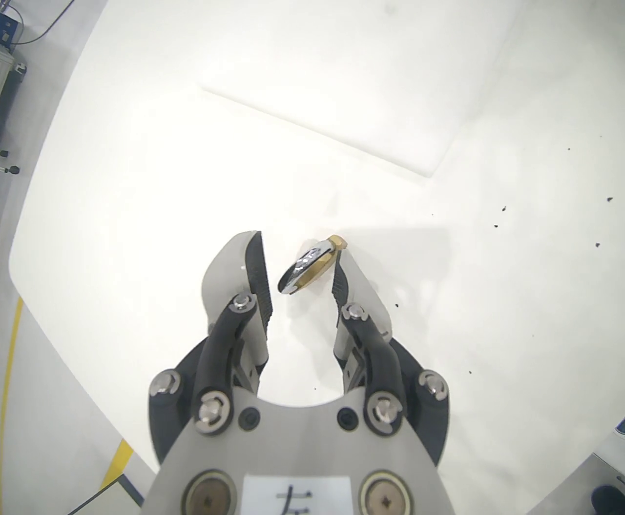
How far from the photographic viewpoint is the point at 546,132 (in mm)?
129

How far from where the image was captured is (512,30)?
129mm

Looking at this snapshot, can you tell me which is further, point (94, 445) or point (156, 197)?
point (94, 445)

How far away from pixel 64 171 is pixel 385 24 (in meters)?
0.359

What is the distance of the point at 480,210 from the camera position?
0.142m

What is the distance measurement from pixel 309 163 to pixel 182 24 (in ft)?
0.628

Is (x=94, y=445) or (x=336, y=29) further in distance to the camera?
(x=94, y=445)

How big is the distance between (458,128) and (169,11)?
0.287 metres

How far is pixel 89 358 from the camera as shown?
253mm

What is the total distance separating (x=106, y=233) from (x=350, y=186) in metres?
0.251

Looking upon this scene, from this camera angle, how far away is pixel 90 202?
24.1 cm

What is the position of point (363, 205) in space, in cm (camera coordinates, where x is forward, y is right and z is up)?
(16.2, 4.1, 3.6)

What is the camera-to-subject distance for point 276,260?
7.17 inches

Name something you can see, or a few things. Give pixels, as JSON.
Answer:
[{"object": "padlock", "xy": [312, 271]}]

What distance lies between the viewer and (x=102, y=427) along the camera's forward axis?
4.684ft

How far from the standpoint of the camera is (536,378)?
0.452ft

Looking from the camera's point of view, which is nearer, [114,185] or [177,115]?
[177,115]

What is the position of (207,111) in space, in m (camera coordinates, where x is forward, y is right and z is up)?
(0.194, -0.082, 0.125)
